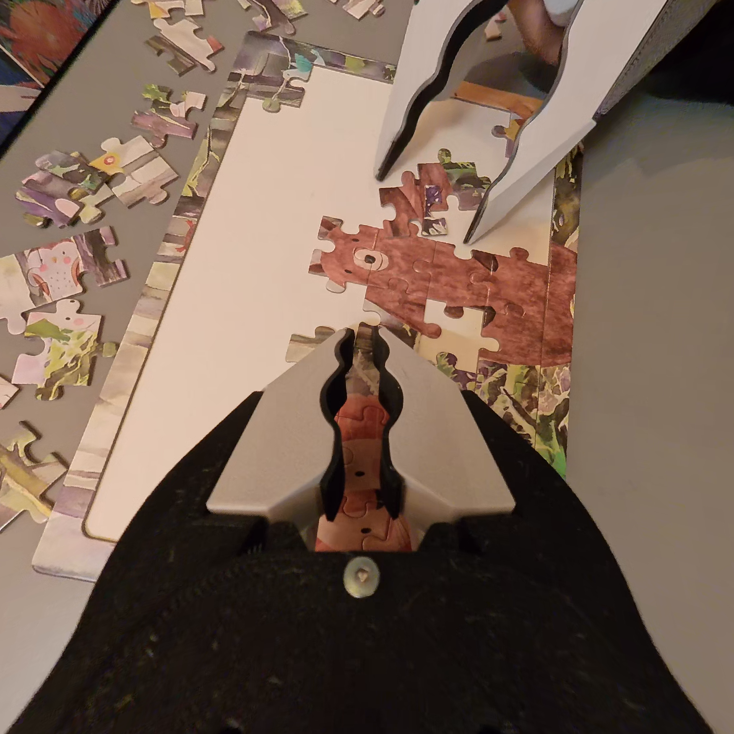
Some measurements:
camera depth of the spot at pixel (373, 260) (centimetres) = 16.3
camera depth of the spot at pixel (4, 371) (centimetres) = 13.9
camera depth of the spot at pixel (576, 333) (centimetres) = 16.2
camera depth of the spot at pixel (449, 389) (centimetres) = 9.7
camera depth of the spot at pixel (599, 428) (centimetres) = 15.2
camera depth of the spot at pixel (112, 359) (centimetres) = 14.3
